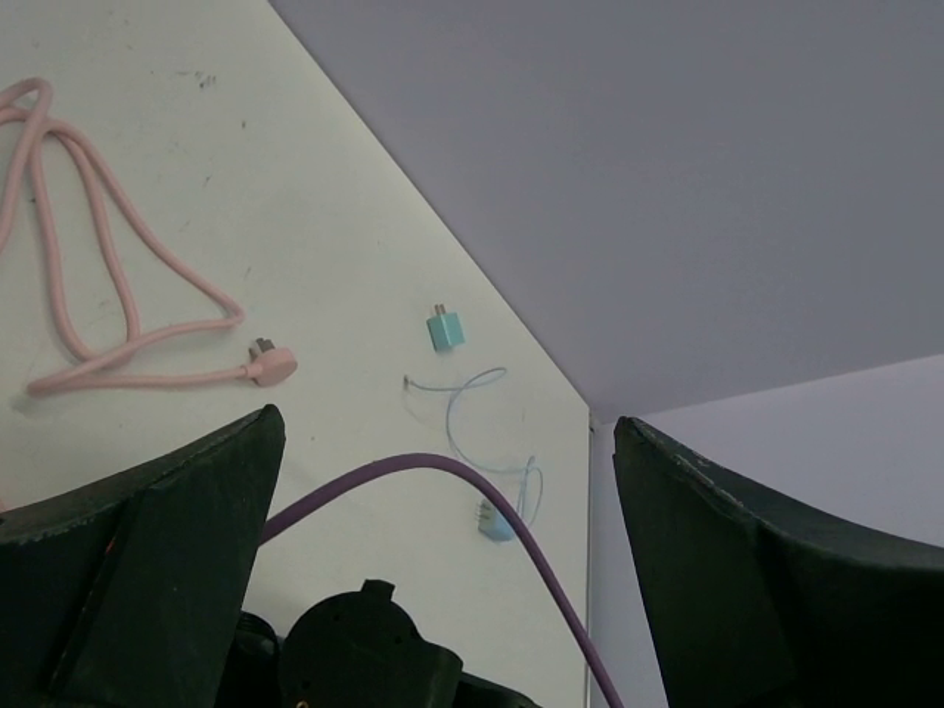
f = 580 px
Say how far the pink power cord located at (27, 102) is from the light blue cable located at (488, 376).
Approximately 593 mm.
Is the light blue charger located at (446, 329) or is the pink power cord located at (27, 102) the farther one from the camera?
The light blue charger.
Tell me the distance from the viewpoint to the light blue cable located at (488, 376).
Approximately 841 mm.
